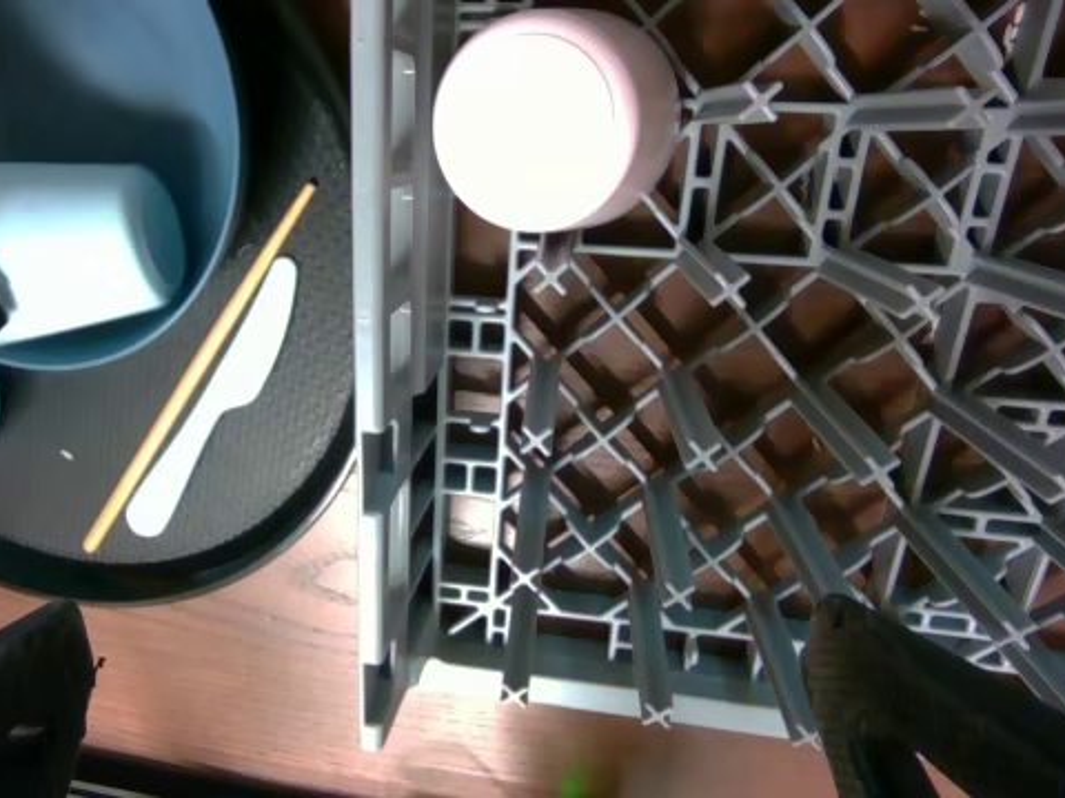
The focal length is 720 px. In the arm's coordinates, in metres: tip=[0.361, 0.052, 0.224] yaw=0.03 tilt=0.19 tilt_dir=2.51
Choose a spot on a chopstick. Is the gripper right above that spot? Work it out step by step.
Chopstick: at (229, 318)
Where the gripper would land: (531, 314)
Offset right in the image ≈ -0.138 m
Offset up in the image ≈ -0.007 m
Image right, in the arm's axes = (cos(yaw), sin(yaw)) = (cos(0.03), sin(0.03)) = (1.000, 0.030)
Image up, in the arm's axes = (-sin(yaw), cos(yaw)) = (-0.030, 1.000)
Move = offset right × image right + offset up × image up = -0.138 × (1.000, 0.030) + (-0.007) × (-0.030, 1.000) = (-0.138, -0.011) m
New position = tip + move = (0.361, 0.052) + (-0.138, -0.011) = (0.223, 0.041) m
Distance to move = √((-0.138)² + (-0.011)²) = 0.138 m
Lined up (within 0.02 m)? 0.138 ≥ 0.02, so no
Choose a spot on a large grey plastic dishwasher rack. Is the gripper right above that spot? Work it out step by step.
Large grey plastic dishwasher rack: at (955, 490)
Where the gripper would land: (531, 314)
Offset right in the image ≈ 0.176 m
Offset up in the image ≈ -0.063 m
Image right, in the arm's axes = (cos(yaw), sin(yaw)) = (cos(0.03), sin(0.03)) = (1.000, 0.030)
Image up, in the arm's axes = (-sin(yaw), cos(yaw)) = (-0.030, 1.000)
Move = offset right × image right + offset up × image up = 0.176 × (1.000, 0.030) + (-0.063) × (-0.030, 1.000) = (0.178, -0.058) m
New position = tip + move = (0.361, 0.052) + (0.178, -0.058) = (0.539, -0.006) m
Distance to move = √(0.178² + (-0.058)²) = 0.187 m
Lined up (within 0.02 m)? 0.187 ≥ 0.02, so no
